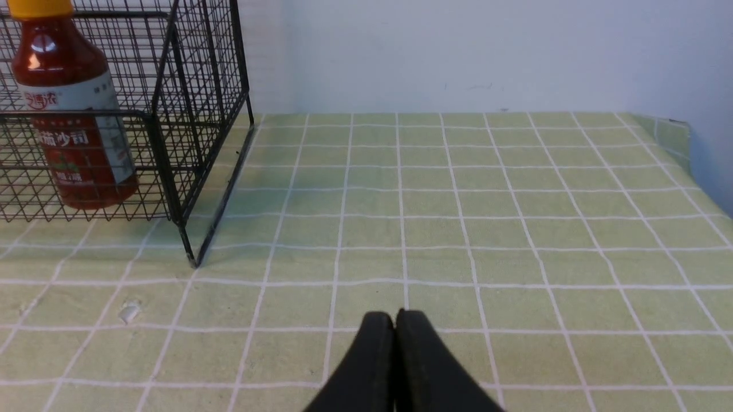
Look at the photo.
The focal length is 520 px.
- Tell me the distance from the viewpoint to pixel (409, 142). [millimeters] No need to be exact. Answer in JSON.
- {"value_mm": 519}
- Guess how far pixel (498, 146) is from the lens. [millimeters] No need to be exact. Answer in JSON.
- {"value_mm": 512}
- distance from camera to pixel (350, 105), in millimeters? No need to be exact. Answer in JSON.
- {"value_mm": 574}
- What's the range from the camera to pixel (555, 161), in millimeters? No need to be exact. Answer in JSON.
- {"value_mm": 489}
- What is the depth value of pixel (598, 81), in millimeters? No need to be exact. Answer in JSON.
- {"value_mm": 560}
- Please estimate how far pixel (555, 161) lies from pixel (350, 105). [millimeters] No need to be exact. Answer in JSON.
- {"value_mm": 224}
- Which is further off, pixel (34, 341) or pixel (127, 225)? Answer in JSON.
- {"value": "pixel (127, 225)"}
